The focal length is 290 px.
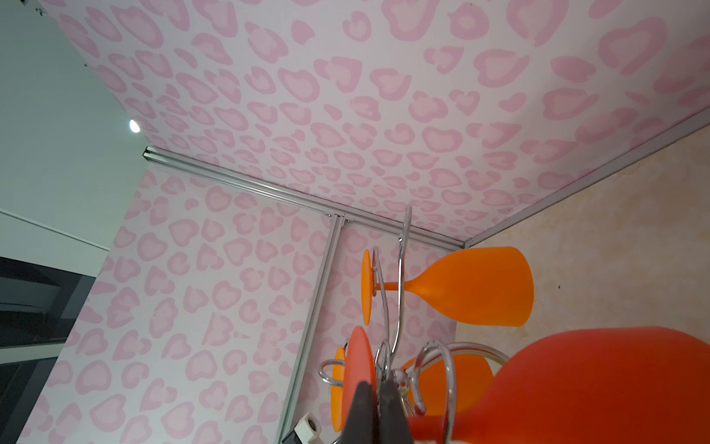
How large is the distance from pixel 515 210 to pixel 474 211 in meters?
0.095

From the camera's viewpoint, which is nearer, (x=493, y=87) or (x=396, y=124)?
(x=493, y=87)

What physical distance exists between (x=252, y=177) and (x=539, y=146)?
0.729 meters

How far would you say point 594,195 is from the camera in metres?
0.446

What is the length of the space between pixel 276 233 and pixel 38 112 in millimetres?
1741

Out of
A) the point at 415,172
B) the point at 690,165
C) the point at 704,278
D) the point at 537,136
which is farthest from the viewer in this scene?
the point at 415,172

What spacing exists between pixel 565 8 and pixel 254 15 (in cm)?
38.7

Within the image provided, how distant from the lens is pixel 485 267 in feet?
0.958

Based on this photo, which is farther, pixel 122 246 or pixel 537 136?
pixel 122 246

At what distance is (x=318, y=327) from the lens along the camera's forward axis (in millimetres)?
809

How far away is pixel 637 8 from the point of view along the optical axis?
0.920ft

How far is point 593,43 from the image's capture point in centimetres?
32.0

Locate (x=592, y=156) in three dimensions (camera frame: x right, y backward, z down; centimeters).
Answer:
(38.8, -45.6, -10.1)

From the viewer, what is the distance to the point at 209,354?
0.759 m

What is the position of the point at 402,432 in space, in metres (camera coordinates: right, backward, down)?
(0.012, -0.069, 0.048)

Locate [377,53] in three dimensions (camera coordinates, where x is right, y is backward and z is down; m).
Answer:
(0.033, -0.418, -0.222)

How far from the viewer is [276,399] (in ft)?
2.449

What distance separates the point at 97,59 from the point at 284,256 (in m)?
0.547

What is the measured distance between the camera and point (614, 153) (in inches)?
17.24

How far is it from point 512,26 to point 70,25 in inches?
27.94

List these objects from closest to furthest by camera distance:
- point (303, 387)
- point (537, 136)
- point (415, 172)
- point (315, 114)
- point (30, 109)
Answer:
point (537, 136), point (315, 114), point (415, 172), point (303, 387), point (30, 109)

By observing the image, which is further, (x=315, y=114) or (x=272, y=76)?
(x=315, y=114)

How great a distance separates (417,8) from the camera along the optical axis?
34.9 cm
